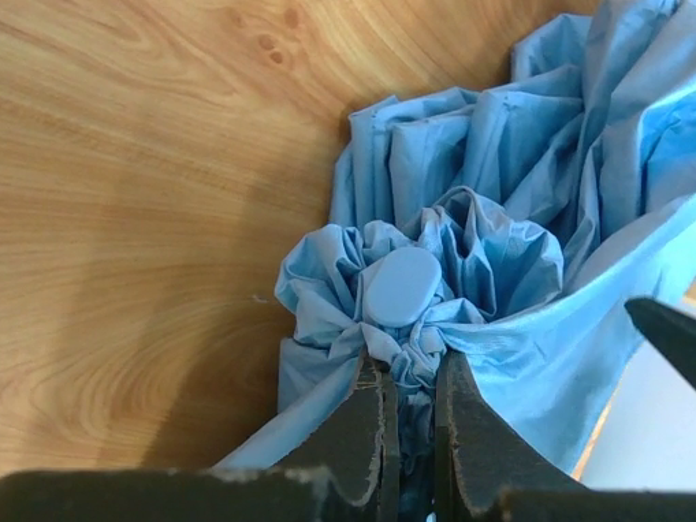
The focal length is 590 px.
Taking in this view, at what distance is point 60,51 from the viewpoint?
0.131 metres

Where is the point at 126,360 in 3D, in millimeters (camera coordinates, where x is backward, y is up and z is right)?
(-168, -27, -59)

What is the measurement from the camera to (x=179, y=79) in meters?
0.152

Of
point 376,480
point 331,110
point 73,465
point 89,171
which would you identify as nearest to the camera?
point 376,480

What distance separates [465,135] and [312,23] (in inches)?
2.41

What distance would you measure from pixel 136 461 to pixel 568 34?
0.217 meters

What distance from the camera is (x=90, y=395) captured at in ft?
0.537

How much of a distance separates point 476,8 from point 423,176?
84mm

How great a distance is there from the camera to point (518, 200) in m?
0.193

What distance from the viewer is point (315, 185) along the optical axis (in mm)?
197

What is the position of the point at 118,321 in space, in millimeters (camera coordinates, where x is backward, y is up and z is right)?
(-162, -16, -59)

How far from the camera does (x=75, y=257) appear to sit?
0.148 m

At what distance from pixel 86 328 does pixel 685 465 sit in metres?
0.789

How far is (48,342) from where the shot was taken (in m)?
0.150

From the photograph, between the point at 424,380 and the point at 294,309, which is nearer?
the point at 424,380

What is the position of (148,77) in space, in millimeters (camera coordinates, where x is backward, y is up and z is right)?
(-146, 43, -46)

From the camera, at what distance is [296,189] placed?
0.192 meters

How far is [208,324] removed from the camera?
0.185m

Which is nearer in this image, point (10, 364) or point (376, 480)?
point (376, 480)

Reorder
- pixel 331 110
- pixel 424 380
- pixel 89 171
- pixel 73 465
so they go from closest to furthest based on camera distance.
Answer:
1. pixel 424 380
2. pixel 89 171
3. pixel 73 465
4. pixel 331 110

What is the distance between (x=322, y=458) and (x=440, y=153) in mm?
135

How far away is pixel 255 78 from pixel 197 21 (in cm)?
2.2

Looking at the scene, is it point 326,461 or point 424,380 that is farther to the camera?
point 424,380
